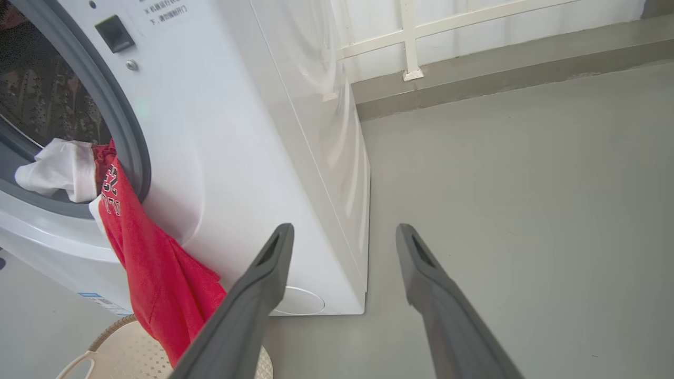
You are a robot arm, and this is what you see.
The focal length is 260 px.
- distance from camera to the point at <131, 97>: 22.7 cm
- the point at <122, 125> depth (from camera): 24.6 cm
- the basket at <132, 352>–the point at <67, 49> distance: 48.0 cm
